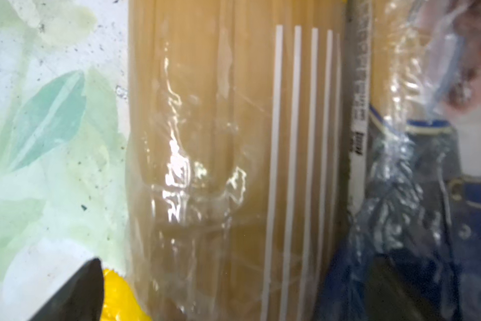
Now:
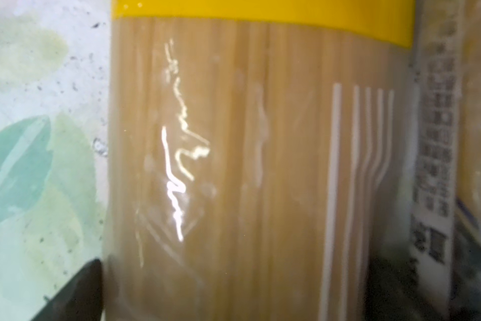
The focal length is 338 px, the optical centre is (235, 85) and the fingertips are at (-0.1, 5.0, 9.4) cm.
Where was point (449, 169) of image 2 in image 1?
[365, 84]
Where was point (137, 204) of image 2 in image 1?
[148, 113]
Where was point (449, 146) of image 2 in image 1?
[365, 68]
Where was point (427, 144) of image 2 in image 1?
[355, 71]
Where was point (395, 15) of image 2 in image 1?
out of view
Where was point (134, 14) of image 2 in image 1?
out of view
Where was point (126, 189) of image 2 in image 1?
[138, 105]
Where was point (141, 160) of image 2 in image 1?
[150, 82]
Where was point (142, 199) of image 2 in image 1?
[151, 109]
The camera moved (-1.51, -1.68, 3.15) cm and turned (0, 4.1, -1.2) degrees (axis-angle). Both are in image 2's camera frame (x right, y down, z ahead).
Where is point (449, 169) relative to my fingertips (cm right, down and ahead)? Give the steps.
Match in image 1: (365, 84)
Lens distortion: small
With the camera's turn undone = (365, 84) rotated by (0, -4.1, 1.2) degrees = (338, 86)
Parallax in x = 338 - 449 = -111 px
Pixels from centre = 338 - 235 = 103 px
Depth = (focal length * move right - pixels from centre * move ahead) / parallax = (338 * (-1.51) - 103 * 3.15) / (-111) = (-510.38 - 324.45) / (-111) = -834.83 / (-111) = 7.5 cm
Right of the camera ~ 4.8 cm
Down from the camera ~ 1.7 cm
From the fingertips = (right, down, depth) - fingertips = (4.8, 1.7, 7.5) - (-0.1, 5.0, 9.4) = (4.9, -3.3, -1.9) cm
Between the fingers? no
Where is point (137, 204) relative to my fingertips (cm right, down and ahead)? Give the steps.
Match in image 1: (148, 113)
Lens distortion: small
With the camera's turn undone = (148, 113) rotated by (0, -4.1, 1.2) degrees = (121, 111)
Parallax in y = 111 - 204 = -93 px
Pixels from centre = 111 - 85 = 26 px
Depth = (focal length * move down - pixels from centre * move ahead) / parallax = (338 * (-1.68) - 26 * 3.15) / (-93) = (-567.84 - 81.9) / (-93) = -649.74 / (-93) = 7.0 cm
Right of the camera ~ -2.0 cm
Down from the camera ~ 2.3 cm
From the fingertips = (right, down, depth) - fingertips = (-2.0, 2.3, 7.0) - (-0.1, 5.0, 9.4) = (-1.9, -2.7, -2.4) cm
Between the fingers? no
